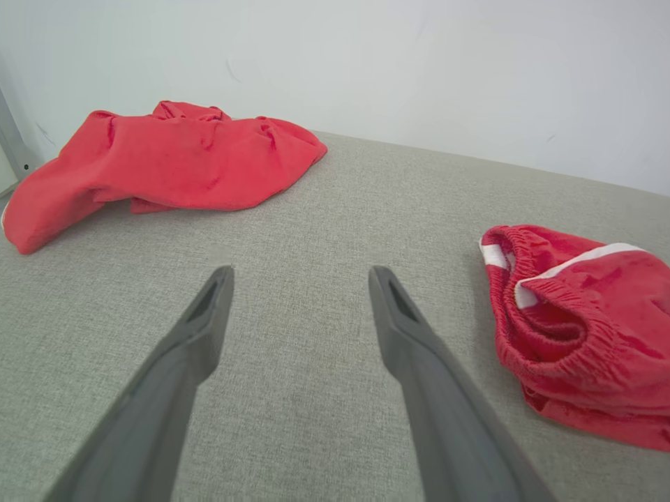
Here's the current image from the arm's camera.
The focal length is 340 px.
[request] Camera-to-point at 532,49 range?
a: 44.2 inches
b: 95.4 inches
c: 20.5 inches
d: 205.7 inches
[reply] c: 20.5 inches
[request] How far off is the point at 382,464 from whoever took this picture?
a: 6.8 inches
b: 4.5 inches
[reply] a: 6.8 inches
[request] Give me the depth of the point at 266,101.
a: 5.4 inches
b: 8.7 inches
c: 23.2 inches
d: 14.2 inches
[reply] c: 23.2 inches
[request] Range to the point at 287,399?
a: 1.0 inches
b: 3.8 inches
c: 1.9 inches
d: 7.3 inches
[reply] d: 7.3 inches
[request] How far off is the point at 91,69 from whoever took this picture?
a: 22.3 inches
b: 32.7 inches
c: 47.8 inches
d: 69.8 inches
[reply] a: 22.3 inches
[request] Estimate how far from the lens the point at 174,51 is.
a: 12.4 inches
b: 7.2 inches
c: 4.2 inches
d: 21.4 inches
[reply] d: 21.4 inches
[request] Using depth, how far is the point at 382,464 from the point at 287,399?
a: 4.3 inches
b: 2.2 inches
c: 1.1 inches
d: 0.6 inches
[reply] b: 2.2 inches
